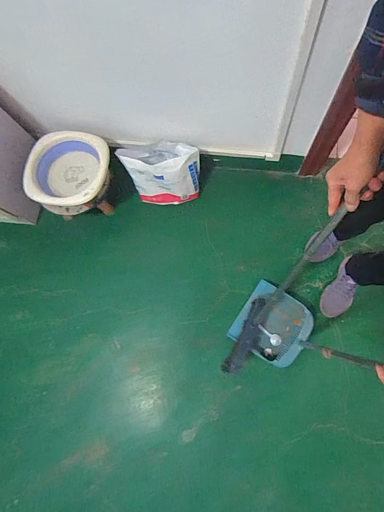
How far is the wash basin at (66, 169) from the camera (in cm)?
107.8
